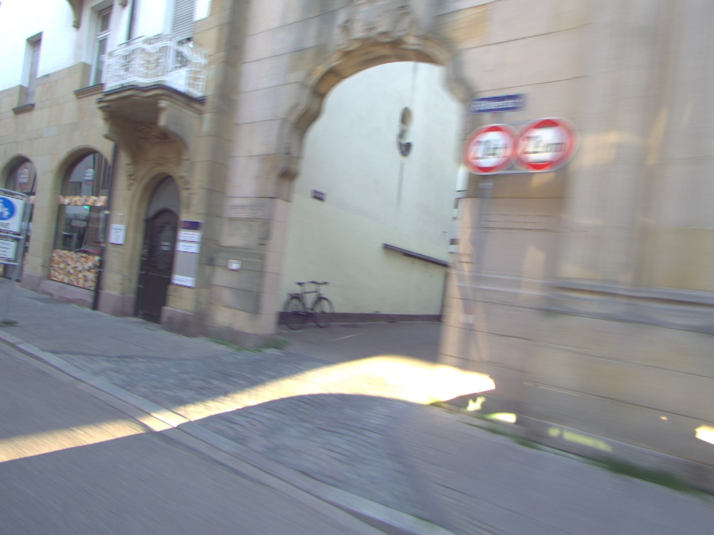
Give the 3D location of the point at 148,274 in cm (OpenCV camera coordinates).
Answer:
(-443, 14, 929)

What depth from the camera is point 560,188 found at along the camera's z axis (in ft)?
16.9

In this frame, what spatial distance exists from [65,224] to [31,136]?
116 inches

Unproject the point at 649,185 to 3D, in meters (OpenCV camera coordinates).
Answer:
(2.84, -0.77, 4.36)

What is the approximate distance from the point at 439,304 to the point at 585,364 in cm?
1351

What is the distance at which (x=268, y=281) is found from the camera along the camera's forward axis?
25.0ft

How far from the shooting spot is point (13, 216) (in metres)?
7.55

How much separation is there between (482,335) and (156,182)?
7439 mm

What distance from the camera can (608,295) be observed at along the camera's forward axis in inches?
168

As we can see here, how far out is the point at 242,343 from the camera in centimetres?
752

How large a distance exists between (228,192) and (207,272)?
4.91 ft

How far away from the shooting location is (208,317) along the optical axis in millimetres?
8103

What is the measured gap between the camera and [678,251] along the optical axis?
4.05 m

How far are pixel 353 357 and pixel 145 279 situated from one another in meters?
4.92

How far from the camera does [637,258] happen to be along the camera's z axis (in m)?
4.36

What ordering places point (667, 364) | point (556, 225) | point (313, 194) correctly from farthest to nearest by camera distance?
point (313, 194) > point (556, 225) > point (667, 364)

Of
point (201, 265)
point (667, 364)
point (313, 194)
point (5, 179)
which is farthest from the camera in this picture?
point (5, 179)

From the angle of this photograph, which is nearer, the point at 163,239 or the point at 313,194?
the point at 163,239

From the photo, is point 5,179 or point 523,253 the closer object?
point 523,253

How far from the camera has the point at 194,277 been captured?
26.0 feet

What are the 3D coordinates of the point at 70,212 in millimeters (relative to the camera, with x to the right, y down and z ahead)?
(-7920, -1463, 12071)

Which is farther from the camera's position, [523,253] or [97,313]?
[97,313]

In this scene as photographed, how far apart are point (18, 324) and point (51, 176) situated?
5.46 m
